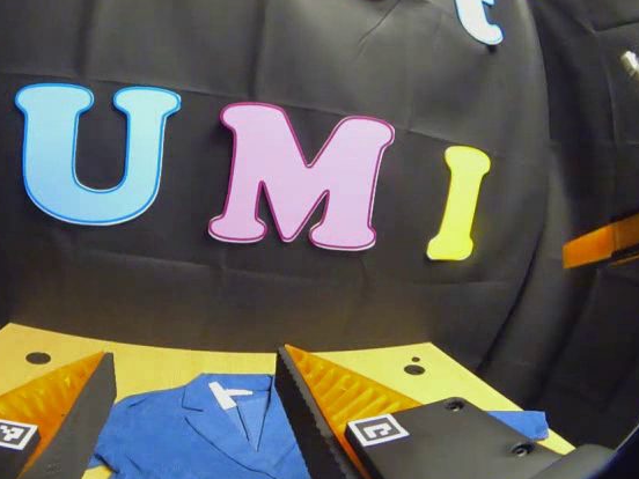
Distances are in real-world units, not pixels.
Input: What's the distance between point (x=108, y=341) and point (x=119, y=149)? Use a full sentence.
Output: A string stretched from point (x=108, y=341) to point (x=119, y=149) would measure 456 mm.
Input: Point (x=271, y=30) — depth? Use a full sentence.
Output: Relative to the camera, point (x=271, y=30) sits at a depth of 561 mm.
Input: Give the depth of point (x=119, y=149) relative to the camera. Use a full sentence.
Output: In camera coordinates, point (x=119, y=149) has a depth of 547 mm.
Input: Please tell me the depth of point (x=398, y=6) as seen from the camera. Use a full sentence.
Output: The distance between the lens and point (x=398, y=6) is 613 mm.
Input: What's the camera depth reading for point (x=108, y=341)? Use a full sentence.
Output: Point (x=108, y=341) has a depth from the camera of 658 mm.
Input: Distance of point (x=153, y=280) from camera < 1000 mm?
Output: Yep.
